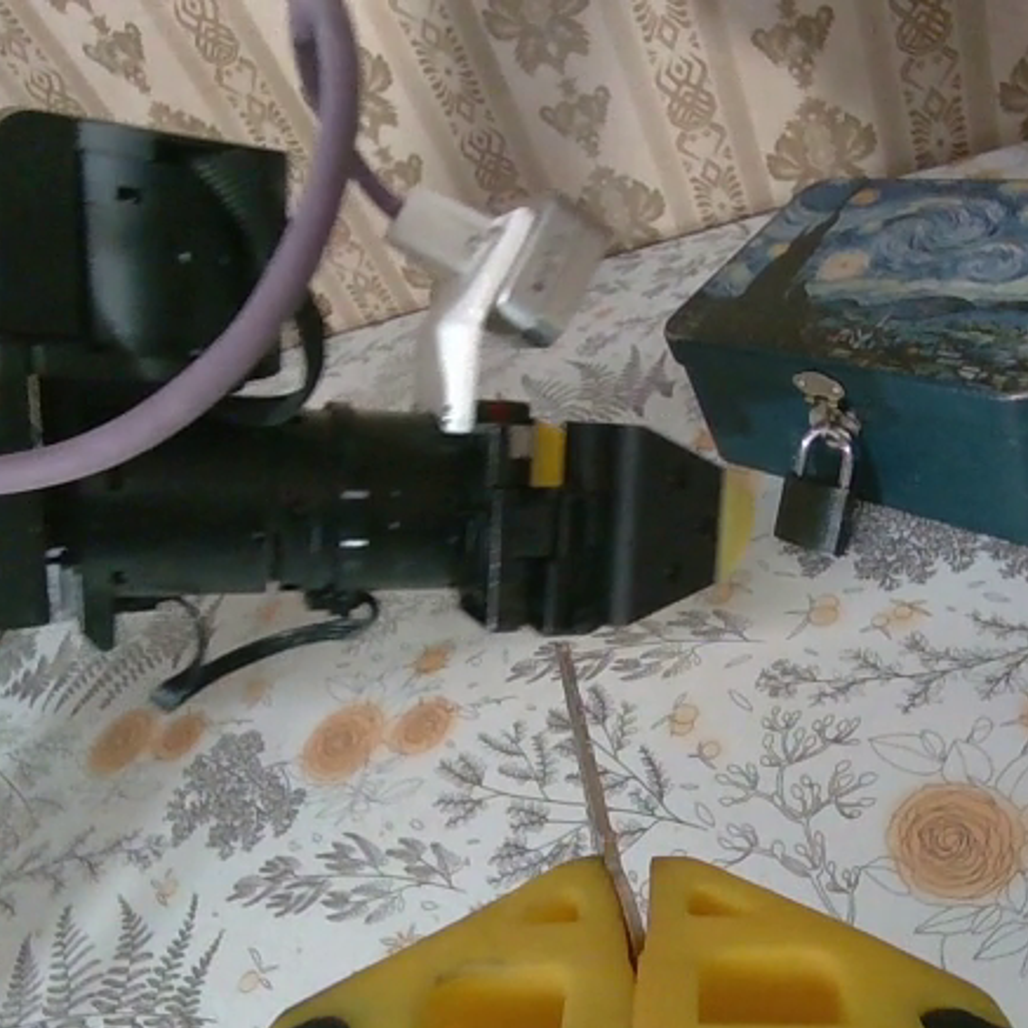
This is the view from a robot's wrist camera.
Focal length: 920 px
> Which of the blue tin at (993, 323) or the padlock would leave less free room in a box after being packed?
The blue tin.
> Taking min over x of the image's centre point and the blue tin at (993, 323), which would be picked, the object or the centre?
The centre.
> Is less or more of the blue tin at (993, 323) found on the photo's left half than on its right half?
Less.
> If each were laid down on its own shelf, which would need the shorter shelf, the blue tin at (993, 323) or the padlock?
The padlock.
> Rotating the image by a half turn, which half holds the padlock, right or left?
Left.
